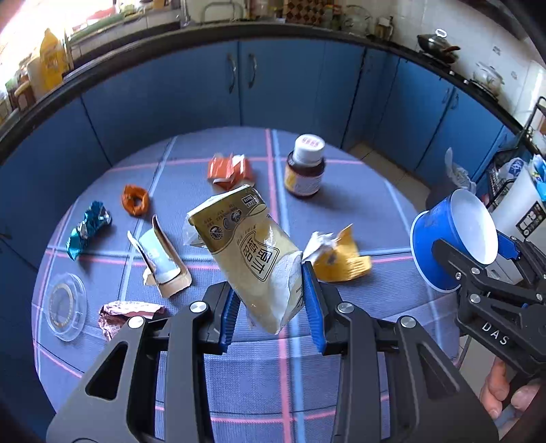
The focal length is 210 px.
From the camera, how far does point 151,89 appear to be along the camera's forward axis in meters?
0.317

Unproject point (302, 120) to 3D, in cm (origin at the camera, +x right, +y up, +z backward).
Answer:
(11.8, 38.9, -76.0)

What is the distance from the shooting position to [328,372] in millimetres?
141

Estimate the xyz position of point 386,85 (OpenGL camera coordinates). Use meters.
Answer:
(0.724, 0.854, -0.990)

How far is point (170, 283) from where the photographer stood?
0.587 feet

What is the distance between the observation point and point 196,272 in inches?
7.54

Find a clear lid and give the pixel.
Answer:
[65, 306]

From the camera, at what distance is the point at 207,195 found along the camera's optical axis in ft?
0.814

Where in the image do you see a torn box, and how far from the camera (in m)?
[160, 258], 0.194 m

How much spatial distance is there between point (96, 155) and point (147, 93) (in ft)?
0.550

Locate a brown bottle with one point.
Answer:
(305, 167)

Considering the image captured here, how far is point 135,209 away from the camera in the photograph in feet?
0.722

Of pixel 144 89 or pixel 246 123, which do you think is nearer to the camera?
pixel 144 89

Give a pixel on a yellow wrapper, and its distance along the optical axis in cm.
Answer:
(336,258), 18.8 cm

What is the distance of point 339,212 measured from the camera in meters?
0.242

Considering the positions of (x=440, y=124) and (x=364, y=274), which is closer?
(x=364, y=274)

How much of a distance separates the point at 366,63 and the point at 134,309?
1.213 meters

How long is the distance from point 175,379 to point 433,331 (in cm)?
24.2

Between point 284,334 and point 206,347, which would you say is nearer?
point 206,347

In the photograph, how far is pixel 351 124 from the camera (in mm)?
1089

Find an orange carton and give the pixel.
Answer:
[226, 168]

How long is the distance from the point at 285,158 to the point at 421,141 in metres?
1.266

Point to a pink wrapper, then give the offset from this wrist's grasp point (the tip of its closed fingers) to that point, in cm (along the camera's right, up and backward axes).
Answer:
[126,313], offset (-12.4, -4.5, -0.4)
